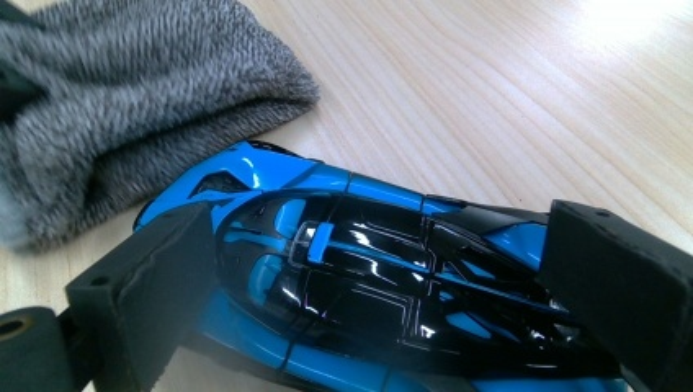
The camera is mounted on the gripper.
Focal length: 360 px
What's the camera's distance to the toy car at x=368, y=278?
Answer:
8.8 cm
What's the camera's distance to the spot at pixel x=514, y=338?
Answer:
8.4 cm
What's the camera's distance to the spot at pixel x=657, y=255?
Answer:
6.1 cm
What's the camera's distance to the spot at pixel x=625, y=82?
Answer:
18.0 cm
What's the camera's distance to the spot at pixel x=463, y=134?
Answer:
15.8 cm
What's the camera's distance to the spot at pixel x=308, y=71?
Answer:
17.6 cm
